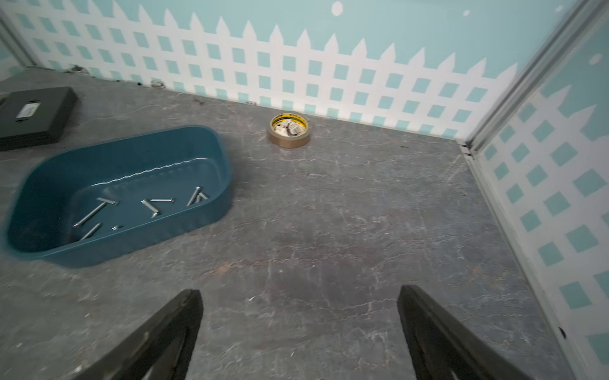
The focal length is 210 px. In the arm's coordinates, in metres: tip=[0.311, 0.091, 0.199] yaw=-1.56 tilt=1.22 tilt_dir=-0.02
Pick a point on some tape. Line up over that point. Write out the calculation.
Tape: pixel (289, 133)
Spot straight below the gripper: (287, 359)
Error right in the image ≈ -0.015 m
Error up in the image ≈ 0.353 m
Image right, in the arm's axes = (cos(yaw), sin(yaw)) = (cos(-1.56), sin(-1.56)) = (0.011, -1.000)
Image up, in the arm's axes = (-sin(yaw), cos(yaw)) = (1.000, 0.011)
Move = error right × image right + error up × image up = -0.015 × (0.011, -1.000) + 0.353 × (1.000, 0.011) = (0.353, 0.019) m
Target = tip + move = (0.311, 0.091) + (0.353, 0.019) = (0.664, 0.110) m
Length of the move = √(0.353² + 0.019²) = 0.354 m
Lined up already (within 0.02 m)? 0.354 ≥ 0.02, so no
